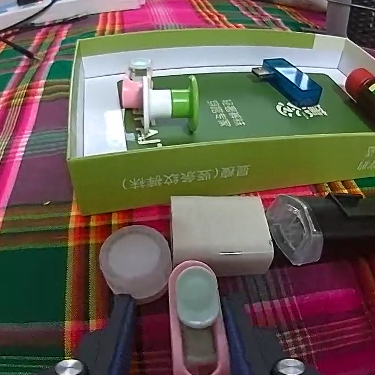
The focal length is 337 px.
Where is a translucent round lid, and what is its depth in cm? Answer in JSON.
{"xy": [133, 261], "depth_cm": 12.3}
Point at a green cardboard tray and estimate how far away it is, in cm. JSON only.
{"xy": [231, 170], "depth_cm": 15.1}
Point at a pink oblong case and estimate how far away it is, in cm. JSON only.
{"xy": [197, 331], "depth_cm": 10.3}
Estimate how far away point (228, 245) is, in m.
0.125
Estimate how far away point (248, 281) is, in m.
0.137
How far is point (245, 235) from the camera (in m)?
0.128
